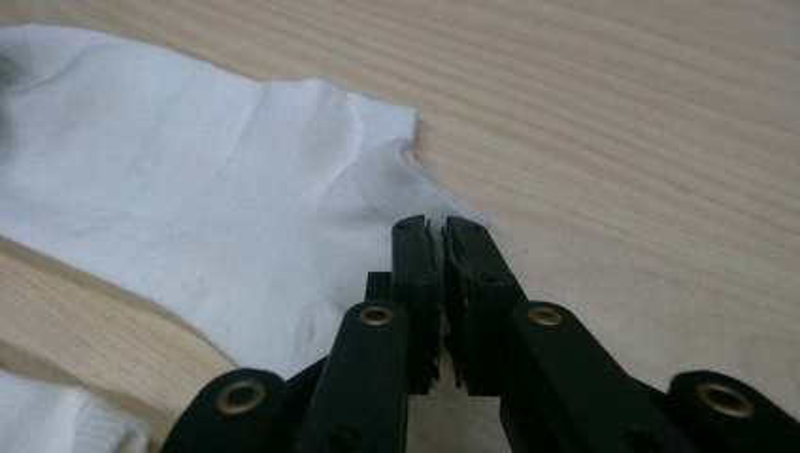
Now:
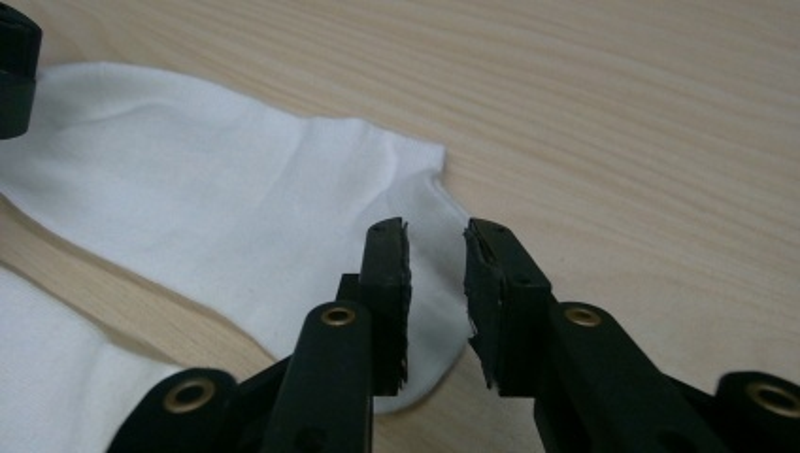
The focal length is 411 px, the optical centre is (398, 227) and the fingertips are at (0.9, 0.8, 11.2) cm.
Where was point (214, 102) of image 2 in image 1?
[156, 67]
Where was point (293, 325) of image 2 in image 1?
[249, 319]
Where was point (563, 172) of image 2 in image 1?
[531, 150]
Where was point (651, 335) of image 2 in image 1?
[621, 333]
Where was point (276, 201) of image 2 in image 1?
[226, 178]
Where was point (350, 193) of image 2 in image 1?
[312, 168]
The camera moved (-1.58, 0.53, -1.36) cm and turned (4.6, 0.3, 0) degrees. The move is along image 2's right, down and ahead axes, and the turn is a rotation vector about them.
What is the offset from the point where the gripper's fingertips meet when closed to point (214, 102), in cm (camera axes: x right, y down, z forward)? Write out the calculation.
Same point in image 1: (156, 67)
Lens distortion: small
Corrected for the turn = (156, 67) rotated by (-4.6, -0.3, 0) degrees = (160, 104)
Parallax in x = 160 - 214 = -54 px
Pixels from centre = 160 - 398 = -238 px
Depth = (focal length * move right - pixels from centre * move ahead) / parallax = (411 * (-1.58) - (-238) * (-1.36)) / (-54) = (-649.38 - 323.68) / (-54) = -973.06 / (-54) = 18.0 cm
Right of the camera = (x - centre x) * depth / focal length = (214 - 398) * 18.0 / 411 = -8.1 cm
Down from the camera = (y - centre y) * depth / focal length = (102 - 227) * 18.0 / 411 = -5.5 cm
Offset = (right, down, depth) - fingertips = (-8.1, -5.5, 18.0) - (0.9, 0.8, 11.2) = (-9.0, -6.3, 6.8) cm
Between the fingers? no
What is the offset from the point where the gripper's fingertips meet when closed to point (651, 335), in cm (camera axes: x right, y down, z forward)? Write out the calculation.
Same point in image 1: (621, 333)
Lens distortion: small
Corrected for the turn = (621, 333) rotated by (-4.6, -0.3, 0) degrees = (624, 369)
Parallax in y = 369 - 335 = 34 px
Pixels from centre = 369 - 227 = 142 px
Depth = (focal length * move down - pixels from centre * move ahead) / parallax = (411 * 0.53 - 142 * (-1.36)) / 34 = (217.83 - (-193.12)) / 34 = 410.95 / 34 = 12.1 cm
Right of the camera = (x - centre x) * depth / focal length = (651 - 398) * 12.1 / 411 = 7.4 cm
Down from the camera = (y - centre y) * depth / focal length = (335 - 227) * 12.1 / 411 = 3.2 cm
Offset = (right, down, depth) - fingertips = (7.4, 3.2, 12.1) - (0.9, 0.8, 11.2) = (6.5, 2.4, 0.9) cm
Between the fingers? no
